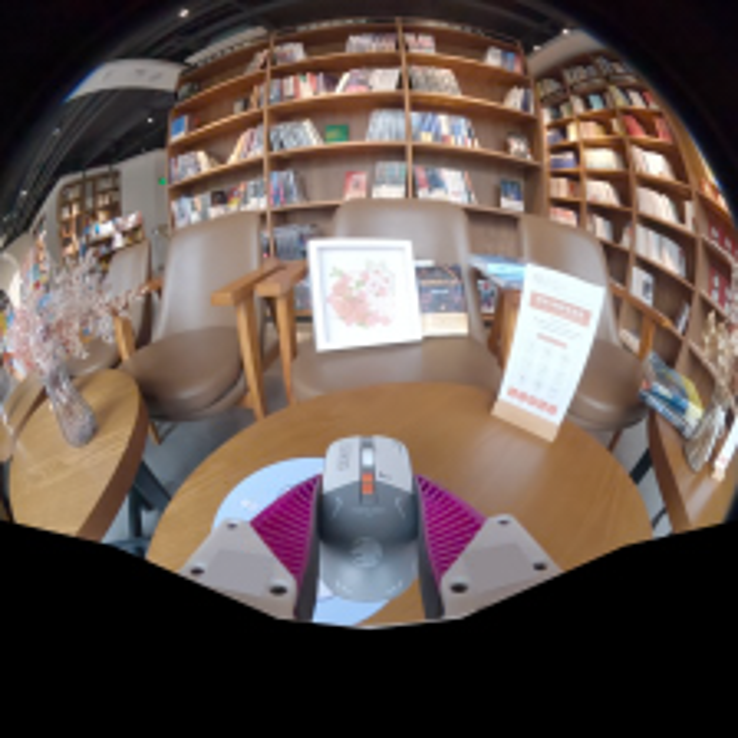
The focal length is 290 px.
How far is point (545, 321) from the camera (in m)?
0.298
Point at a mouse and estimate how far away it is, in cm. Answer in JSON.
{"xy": [367, 525], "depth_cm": 11.7}
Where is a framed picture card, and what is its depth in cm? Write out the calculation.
Pixel: (364, 291)
Edges: (314, 295), (416, 288)
Size in pixels = √((416 − 314)² + (295 − 288)²) = 102 px
Actual size ≈ 27.8 cm
Distance = focal length × actual size ÷ size in pixels = 290 × 27.8 ÷ 102 = 79.0 cm
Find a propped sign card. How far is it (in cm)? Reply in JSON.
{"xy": [558, 314], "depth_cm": 28.1}
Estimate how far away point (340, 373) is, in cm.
64.7
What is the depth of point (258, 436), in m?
0.357
